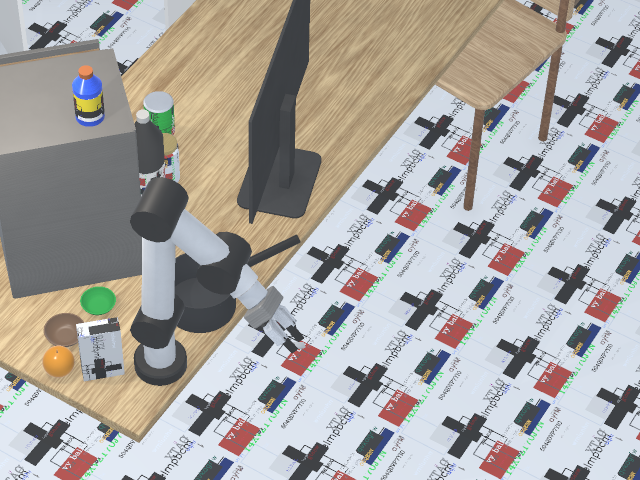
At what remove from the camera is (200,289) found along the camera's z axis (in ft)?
14.624

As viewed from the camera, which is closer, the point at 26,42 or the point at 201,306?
the point at 201,306

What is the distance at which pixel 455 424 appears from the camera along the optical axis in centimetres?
521.6

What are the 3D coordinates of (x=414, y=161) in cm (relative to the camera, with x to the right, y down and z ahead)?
(28.9, -24.0, 584.2)

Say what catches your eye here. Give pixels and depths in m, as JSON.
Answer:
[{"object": "monitor", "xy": [273, 129], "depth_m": 4.430}, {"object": "bottle", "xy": [88, 98], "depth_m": 4.056}]

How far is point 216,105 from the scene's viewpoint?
190.91 inches

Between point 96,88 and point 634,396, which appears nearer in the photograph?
point 96,88

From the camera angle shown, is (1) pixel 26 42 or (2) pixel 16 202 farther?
(1) pixel 26 42

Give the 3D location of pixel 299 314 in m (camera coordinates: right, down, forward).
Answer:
(-0.058, 0.212, 5.449)

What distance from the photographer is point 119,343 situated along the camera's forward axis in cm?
420.9

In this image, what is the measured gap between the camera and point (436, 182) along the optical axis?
5788mm

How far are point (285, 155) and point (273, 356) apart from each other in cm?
94.4

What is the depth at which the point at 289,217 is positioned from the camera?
460.8 centimetres

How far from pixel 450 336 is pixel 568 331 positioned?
338 mm

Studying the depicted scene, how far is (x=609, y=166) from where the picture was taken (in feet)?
19.182

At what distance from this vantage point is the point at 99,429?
5178 millimetres

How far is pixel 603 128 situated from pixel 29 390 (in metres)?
1.972

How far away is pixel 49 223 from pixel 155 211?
1.672 ft
